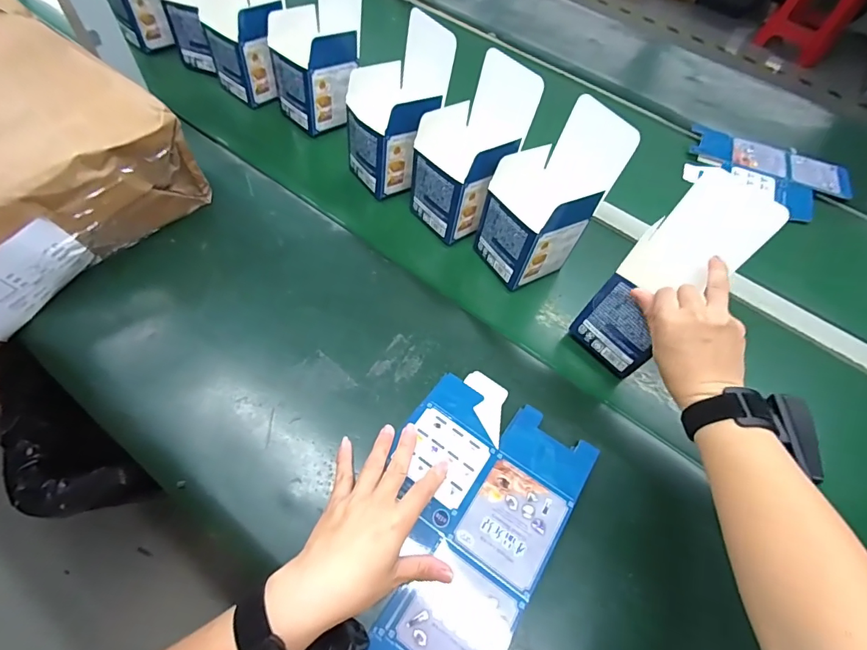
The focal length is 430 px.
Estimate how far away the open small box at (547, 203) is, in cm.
47.4
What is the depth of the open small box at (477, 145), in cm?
50.0
